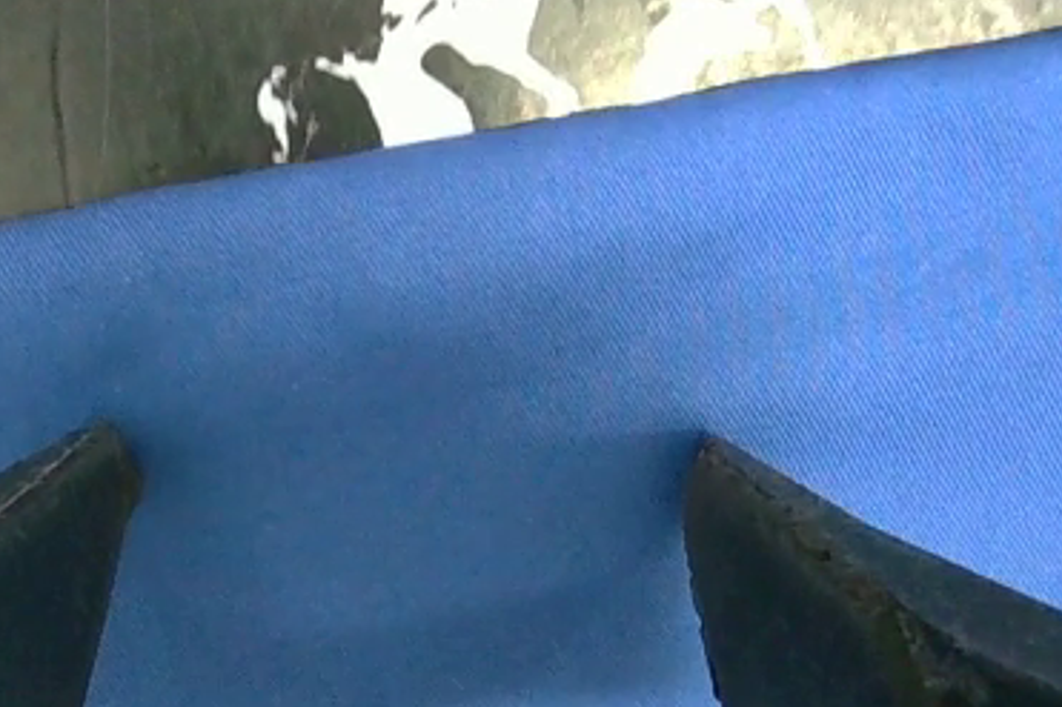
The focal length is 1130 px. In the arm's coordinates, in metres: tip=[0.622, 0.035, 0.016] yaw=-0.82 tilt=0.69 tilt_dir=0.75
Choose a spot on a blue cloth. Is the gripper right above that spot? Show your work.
Blue cloth: pixel (1011, 293)
Spot straight below the gripper: (394, 450)
Gap right in the picture ≈ 0.079 m
Gap up in the picture ≈ 0.022 m
Picture right, in the arm's axes = (cos(yaw), sin(yaw)) = (cos(-0.82), sin(-0.82)) = (0.682, -0.731)
Picture up, in the arm's axes = (-sin(yaw), cos(yaw)) = (0.731, 0.682)
Move = gap right × picture right + gap up × picture up = 0.079 × (0.682, -0.731) + 0.022 × (0.731, 0.682) = (0.070, -0.043) m
Target = tip + move = (0.622, 0.035) + (0.070, -0.043) = (0.692, -0.008) m
Distance to move = √(0.070² + (-0.043)²) = 0.082 m
Lined up (within 0.02 m)? 0.082 ≥ 0.02, so no
